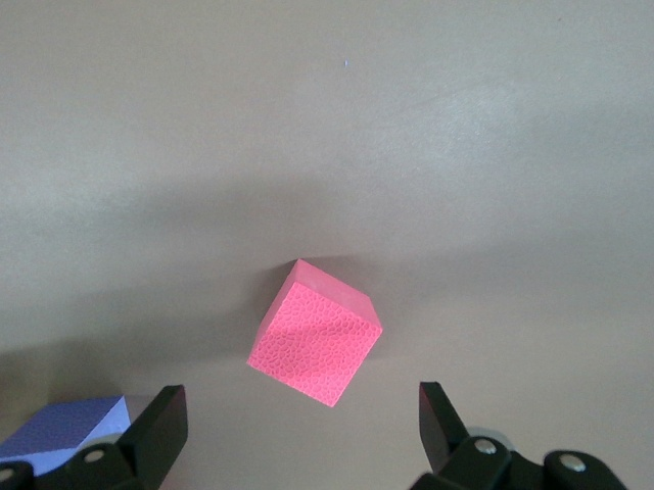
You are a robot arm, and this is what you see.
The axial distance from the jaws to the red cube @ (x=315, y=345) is 7cm.
